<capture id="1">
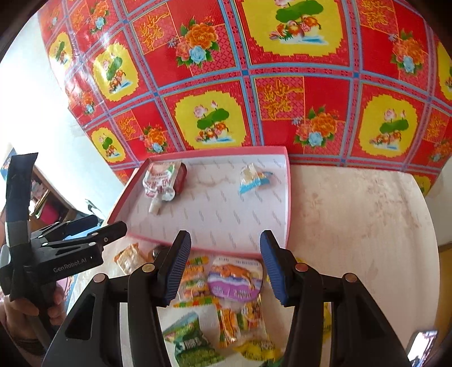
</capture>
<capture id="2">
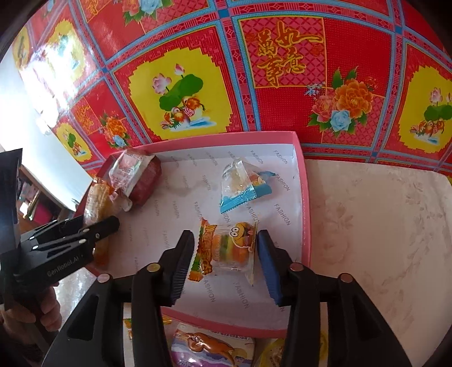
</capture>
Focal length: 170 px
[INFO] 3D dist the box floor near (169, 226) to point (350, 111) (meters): 0.208
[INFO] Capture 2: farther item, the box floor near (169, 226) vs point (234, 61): box floor near (169, 226)
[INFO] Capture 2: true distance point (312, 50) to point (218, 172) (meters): 0.153
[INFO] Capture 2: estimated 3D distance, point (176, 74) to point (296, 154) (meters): 0.135
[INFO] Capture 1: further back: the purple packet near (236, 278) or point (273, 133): point (273, 133)
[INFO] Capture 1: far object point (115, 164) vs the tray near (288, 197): point (115, 164)
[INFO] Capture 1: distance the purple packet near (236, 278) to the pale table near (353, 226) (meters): 0.160
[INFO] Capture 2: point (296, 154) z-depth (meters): 0.143
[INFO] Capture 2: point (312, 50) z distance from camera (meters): 0.090
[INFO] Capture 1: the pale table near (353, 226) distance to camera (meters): 0.175
